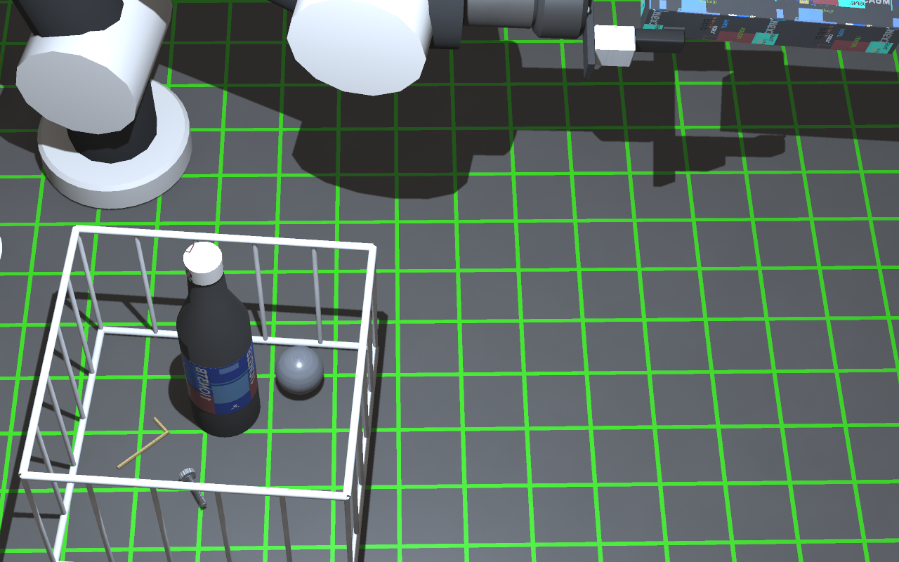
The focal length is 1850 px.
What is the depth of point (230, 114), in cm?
181.9
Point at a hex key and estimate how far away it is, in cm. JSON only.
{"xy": [147, 445], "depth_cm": 160.6}
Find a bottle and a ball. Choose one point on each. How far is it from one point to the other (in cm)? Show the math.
Bottle: pixel (216, 348), depth ≈ 149.9 cm
Ball: pixel (299, 369), depth ≈ 160.9 cm
Difference across the image ≈ 6.2 cm
Depth difference = 160.9 - 149.9 = 11.0 cm
Distance = √(difference across the image² + depth difference²) = √(6.2² + 11.0²) = 12.6 cm
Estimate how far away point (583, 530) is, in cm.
157.2
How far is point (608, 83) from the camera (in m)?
1.851
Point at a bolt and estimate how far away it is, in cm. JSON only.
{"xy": [189, 477], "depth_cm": 158.2}
